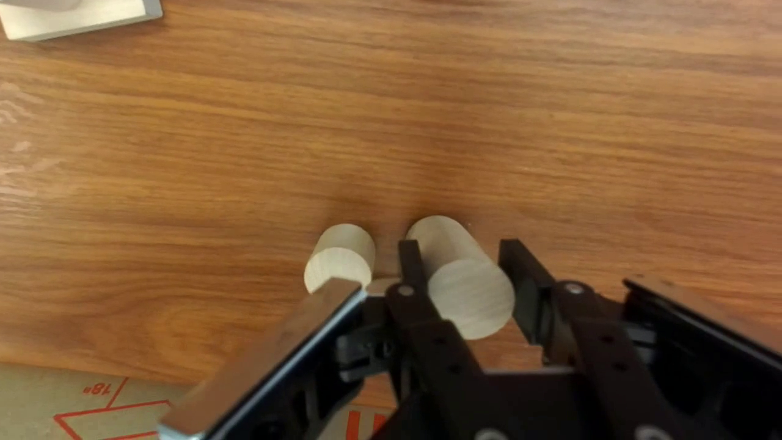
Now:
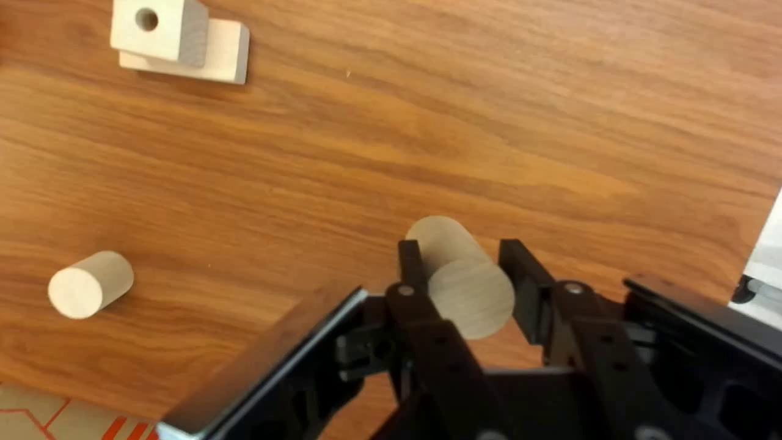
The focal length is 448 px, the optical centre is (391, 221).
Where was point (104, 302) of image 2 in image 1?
hidden
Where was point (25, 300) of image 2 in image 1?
[238, 306]
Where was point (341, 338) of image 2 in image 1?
on the gripper
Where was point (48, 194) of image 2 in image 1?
[256, 175]
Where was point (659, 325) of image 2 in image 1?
on the gripper
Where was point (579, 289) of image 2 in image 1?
on the gripper
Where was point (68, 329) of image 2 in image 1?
hidden
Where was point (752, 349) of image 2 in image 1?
on the gripper
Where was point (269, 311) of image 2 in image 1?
hidden
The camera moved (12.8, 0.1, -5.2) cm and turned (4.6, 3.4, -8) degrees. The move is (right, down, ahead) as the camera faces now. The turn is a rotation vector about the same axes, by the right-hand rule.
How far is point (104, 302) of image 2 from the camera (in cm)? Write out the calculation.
In image 1: hidden, so can't triangulate
Depth by eye ≈ 24.6 cm
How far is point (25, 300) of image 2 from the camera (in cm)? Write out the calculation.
In image 1: (238, 306)
Lens distortion: small
Corrected for the turn = (238, 306) rotated by (-4.6, -3.4, 8) degrees = (191, 321)
Parallax in x = 191 − 25 = 166 px
Pixels from centre = 191 − 391 = -200 px
Depth = (focal length × move right − pixels from centre × move ahead) ÷ parallax = (448 × 12.8 − (-200) × (-5.2)) ÷ 166 = (5734.4 − 1040) ÷ 166 = 4694.4 ÷ 166 = 28.3 cm
